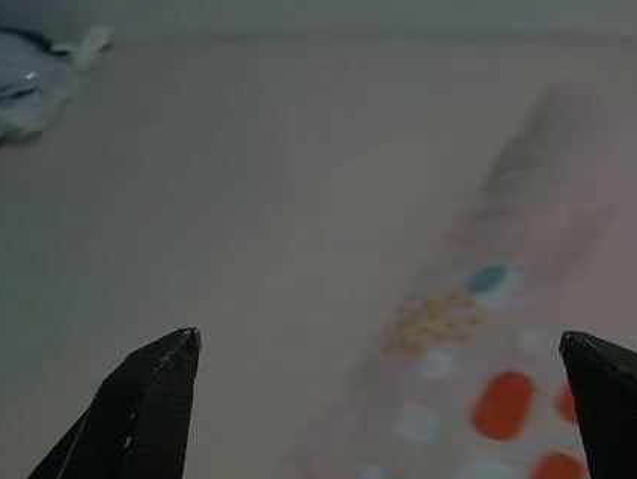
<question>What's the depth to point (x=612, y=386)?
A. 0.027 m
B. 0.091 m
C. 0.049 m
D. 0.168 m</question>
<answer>B. 0.091 m</answer>
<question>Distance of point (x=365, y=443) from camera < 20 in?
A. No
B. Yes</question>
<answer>B. Yes</answer>
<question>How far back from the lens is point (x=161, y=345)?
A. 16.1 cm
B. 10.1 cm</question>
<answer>B. 10.1 cm</answer>
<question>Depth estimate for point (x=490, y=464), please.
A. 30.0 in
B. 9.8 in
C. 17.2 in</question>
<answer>B. 9.8 in</answer>
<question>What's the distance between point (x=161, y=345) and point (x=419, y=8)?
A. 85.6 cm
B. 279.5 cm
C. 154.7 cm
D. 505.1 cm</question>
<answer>A. 85.6 cm</answer>
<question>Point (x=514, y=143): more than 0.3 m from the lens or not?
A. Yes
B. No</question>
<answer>A. Yes</answer>
